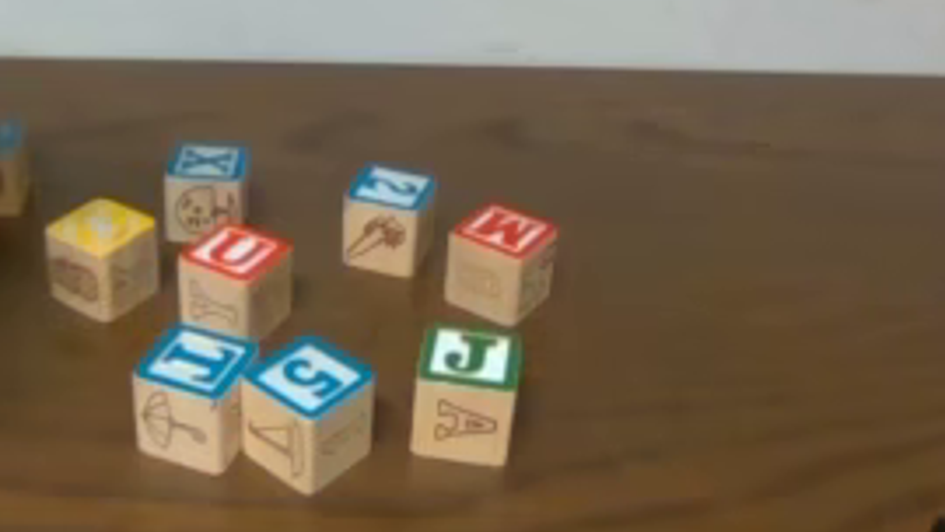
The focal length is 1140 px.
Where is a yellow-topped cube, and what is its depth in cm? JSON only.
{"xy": [99, 243], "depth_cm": 40.5}
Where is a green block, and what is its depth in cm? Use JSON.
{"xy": [474, 358], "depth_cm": 35.2}
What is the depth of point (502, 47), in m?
0.63
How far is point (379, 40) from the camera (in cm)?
62.4
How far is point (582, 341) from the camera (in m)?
0.41
